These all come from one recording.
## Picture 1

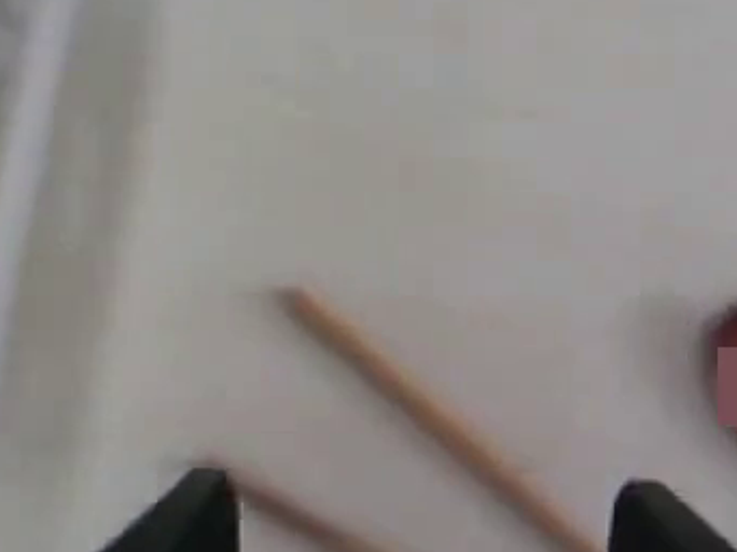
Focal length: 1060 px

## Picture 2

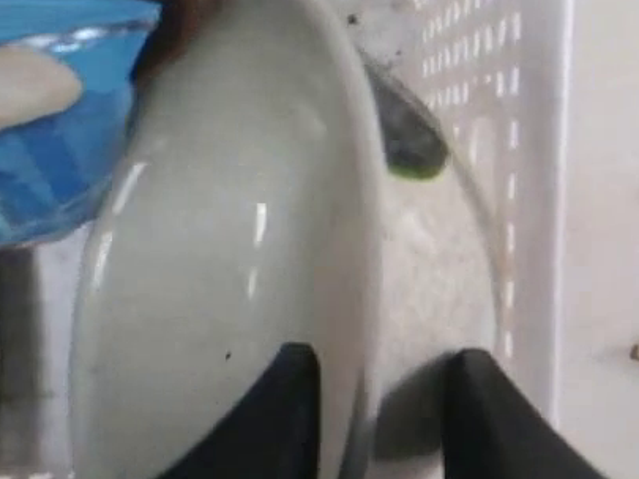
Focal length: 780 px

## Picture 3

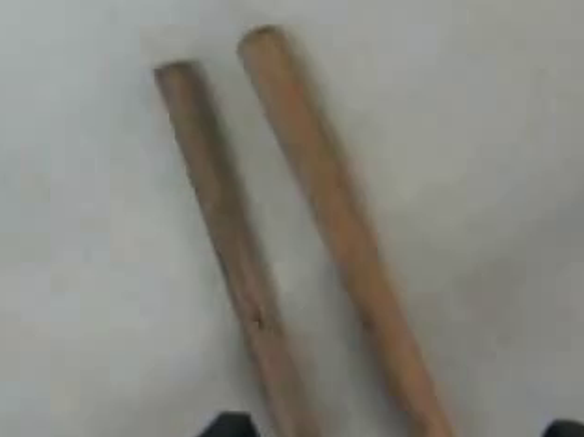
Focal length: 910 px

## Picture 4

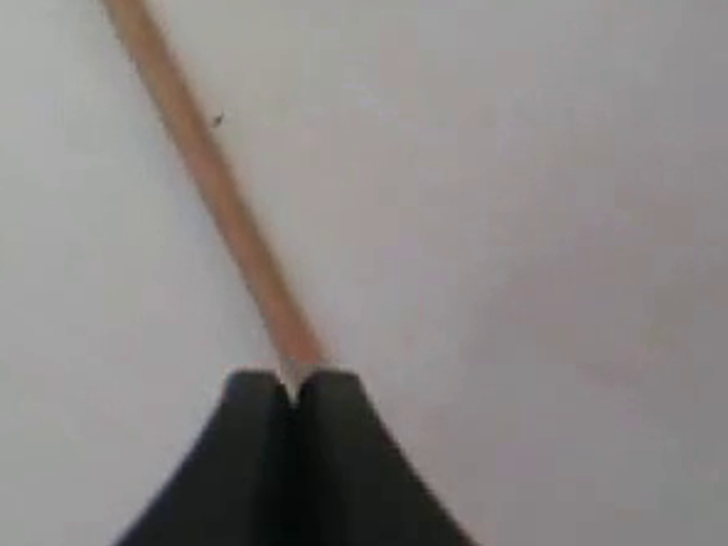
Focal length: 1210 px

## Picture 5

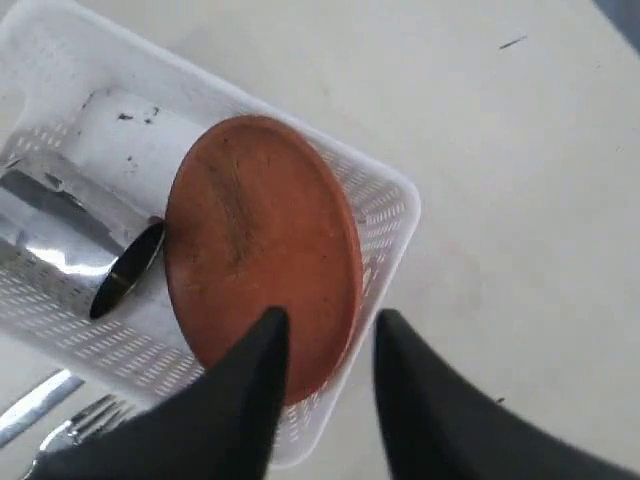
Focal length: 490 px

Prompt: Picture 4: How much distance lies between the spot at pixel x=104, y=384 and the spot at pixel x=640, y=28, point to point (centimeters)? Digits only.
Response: 13.1

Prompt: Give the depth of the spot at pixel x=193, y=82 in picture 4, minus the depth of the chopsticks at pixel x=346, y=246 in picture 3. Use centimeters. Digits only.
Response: 10.9

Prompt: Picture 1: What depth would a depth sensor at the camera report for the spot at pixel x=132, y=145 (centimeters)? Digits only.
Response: 28.4

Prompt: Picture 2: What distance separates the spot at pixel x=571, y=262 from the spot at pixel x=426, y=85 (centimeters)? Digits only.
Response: 6.5

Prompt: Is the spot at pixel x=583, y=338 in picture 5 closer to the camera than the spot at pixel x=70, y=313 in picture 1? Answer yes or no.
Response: no

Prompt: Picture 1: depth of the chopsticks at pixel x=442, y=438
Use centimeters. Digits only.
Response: 29.9

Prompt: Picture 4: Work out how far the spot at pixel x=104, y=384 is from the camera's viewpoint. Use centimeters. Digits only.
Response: 25.0

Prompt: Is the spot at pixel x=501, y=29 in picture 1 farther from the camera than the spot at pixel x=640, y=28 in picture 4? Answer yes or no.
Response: yes

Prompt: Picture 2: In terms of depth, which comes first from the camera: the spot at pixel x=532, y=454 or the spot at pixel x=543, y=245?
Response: spot at pixel x=532, y=454

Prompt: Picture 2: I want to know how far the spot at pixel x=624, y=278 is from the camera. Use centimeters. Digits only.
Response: 22.0

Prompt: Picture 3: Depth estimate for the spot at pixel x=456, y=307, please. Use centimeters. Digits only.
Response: 13.6

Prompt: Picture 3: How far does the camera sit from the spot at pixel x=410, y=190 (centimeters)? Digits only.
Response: 13.0

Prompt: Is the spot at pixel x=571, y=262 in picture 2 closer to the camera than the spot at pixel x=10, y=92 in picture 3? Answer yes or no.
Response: no

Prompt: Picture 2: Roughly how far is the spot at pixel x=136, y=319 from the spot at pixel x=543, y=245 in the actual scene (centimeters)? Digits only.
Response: 11.2

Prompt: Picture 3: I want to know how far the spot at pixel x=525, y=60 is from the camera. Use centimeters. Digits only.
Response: 12.3

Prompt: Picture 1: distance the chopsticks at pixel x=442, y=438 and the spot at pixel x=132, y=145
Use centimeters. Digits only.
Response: 11.7

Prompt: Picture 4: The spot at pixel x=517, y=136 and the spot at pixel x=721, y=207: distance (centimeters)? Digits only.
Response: 4.3

